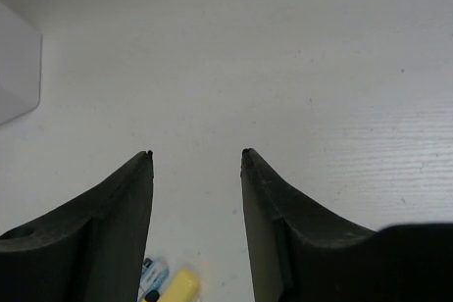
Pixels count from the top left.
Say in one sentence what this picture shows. Two dark gripper fingers are open above a plain pale surface, with a small yellow object and a light blue and dark one near the bottom edge and part of a pale boxy object in the top left corner.
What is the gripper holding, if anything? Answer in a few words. Nothing, it's empty.
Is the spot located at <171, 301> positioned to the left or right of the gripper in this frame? Left, as far as I can tell.
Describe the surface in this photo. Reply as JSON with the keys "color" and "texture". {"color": "light grey", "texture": "mostly plain, with a few small dark specks"}
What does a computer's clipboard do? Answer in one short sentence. It temporarily holds copied or cut data so that you can paste it elsewhere.
